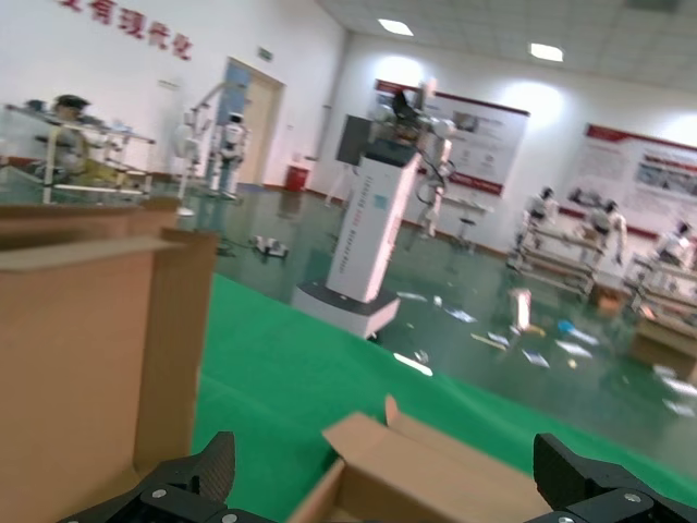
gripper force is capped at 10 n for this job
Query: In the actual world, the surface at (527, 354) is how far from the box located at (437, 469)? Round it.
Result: 3.1 m
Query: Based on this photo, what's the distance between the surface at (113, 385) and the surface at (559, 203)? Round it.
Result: 7.3 m
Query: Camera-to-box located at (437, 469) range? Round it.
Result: 0.5 m
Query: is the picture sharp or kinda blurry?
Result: a bit blurry, especially the background
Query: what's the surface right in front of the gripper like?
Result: it's a bright green surface with open cardboard boxes on it.
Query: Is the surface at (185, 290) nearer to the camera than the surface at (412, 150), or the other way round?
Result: the surface at (185, 290)
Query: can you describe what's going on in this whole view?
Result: it's a tilted view of a large indoor room with several robots standing around and posters on the white walls. open cardboard boxes sit up close on a green surface, with black gripper fingers at the bottom edge. papers and other small items are scattered across the shiny floor.
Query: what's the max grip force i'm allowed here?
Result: 10 n
